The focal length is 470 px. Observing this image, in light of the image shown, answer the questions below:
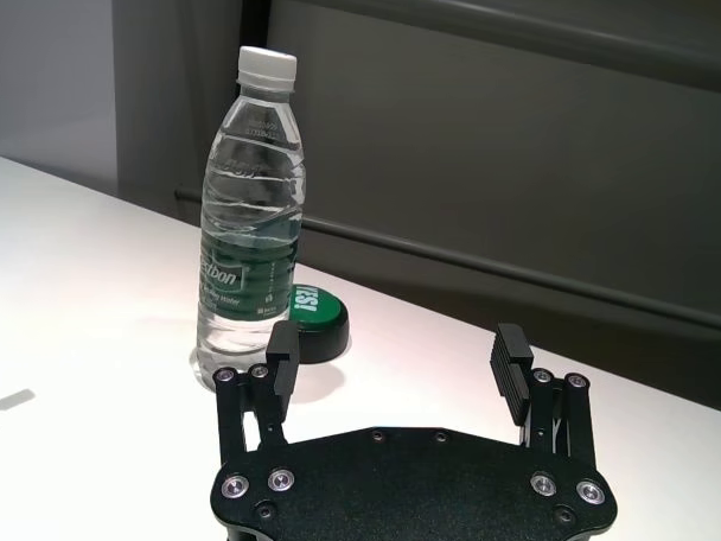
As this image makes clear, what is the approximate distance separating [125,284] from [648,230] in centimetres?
86.0

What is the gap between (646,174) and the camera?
0.81 metres

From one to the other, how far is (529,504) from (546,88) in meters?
0.84

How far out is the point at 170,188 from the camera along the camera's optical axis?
0.78 metres

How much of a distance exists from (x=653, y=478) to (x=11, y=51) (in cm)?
82.9

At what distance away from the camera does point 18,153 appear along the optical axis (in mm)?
658

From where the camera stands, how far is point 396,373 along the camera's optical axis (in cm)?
39.7

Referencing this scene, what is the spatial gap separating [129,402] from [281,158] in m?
0.19

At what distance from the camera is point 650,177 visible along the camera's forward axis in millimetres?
816

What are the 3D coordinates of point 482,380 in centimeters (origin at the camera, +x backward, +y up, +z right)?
(-40.9, -9.7, 10.7)

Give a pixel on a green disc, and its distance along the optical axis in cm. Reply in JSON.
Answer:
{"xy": [321, 311], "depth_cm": 39.2}

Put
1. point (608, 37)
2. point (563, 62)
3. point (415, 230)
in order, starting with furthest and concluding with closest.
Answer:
1. point (415, 230)
2. point (563, 62)
3. point (608, 37)

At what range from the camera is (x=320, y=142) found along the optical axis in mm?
925

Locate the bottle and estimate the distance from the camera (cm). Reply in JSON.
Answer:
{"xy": [246, 226], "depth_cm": 27.4}

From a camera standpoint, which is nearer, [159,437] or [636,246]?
[159,437]

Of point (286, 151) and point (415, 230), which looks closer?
point (286, 151)

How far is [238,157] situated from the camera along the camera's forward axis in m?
0.27

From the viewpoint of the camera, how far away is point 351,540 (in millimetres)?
91

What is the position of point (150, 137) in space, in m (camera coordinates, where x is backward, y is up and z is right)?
(-0.685, 0.195, -0.307)
